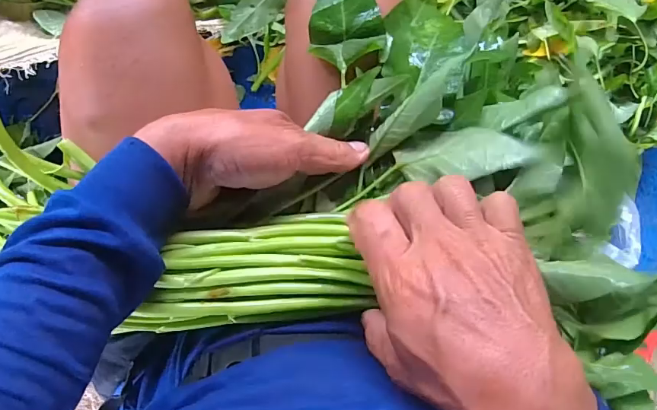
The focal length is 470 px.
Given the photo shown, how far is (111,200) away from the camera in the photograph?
0.241 meters

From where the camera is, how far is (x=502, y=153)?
11.76 inches

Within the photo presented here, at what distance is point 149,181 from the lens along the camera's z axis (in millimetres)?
256

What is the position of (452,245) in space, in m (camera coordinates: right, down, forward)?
(0.066, 0.020, 0.246)

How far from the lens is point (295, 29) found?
0.386 meters

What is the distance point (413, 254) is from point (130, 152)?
0.169 metres

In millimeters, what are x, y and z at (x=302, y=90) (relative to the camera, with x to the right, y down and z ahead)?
(-20, -97, 387)

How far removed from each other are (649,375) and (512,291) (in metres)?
0.117

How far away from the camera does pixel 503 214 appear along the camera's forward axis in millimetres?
260

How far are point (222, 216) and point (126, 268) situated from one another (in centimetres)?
10.1

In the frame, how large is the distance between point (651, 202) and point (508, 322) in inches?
31.95

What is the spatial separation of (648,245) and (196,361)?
909 millimetres

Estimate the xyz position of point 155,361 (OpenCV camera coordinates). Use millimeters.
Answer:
(-141, 125, 349)

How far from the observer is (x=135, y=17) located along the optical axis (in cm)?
29.5

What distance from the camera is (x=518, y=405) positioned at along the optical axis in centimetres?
19.9

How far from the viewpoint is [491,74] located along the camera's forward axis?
1.194 ft

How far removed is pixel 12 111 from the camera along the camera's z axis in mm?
628
